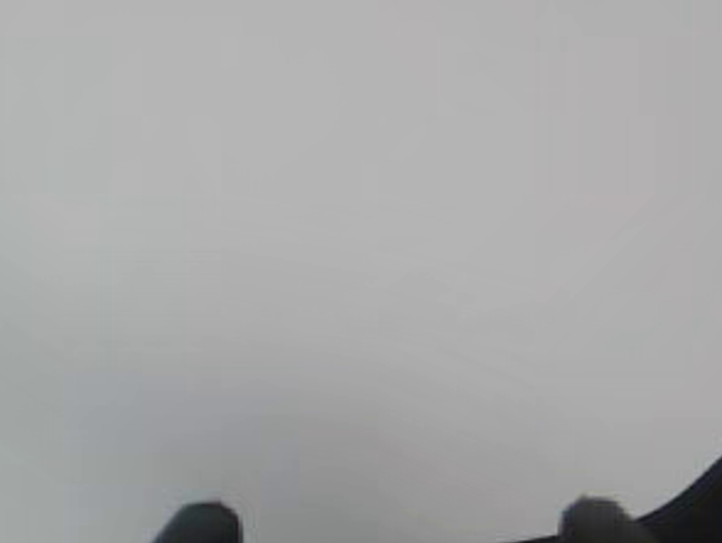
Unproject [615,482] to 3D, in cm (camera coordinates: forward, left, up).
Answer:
(35.4, -7.5, -6.2)

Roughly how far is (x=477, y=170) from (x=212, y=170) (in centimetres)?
7.6

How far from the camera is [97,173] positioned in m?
0.334

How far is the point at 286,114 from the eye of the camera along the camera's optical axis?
1.123 ft

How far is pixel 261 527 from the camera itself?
33.8 centimetres

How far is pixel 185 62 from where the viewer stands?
339 millimetres

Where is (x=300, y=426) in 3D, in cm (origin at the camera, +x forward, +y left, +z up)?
(34.0, 1.7, -4.4)

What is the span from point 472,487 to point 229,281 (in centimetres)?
9.2

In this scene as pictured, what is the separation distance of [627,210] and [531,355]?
2.04 inches

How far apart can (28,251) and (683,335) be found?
0.623 feet

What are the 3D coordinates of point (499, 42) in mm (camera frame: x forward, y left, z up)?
(352, -41, 67)

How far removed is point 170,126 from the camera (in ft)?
1.108

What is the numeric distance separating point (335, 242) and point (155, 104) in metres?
0.063

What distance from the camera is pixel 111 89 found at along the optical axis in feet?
1.101

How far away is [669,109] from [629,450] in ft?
0.334

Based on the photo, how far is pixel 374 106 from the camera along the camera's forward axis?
0.346 m

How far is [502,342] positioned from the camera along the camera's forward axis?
350 millimetres

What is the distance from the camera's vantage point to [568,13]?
0.355 m
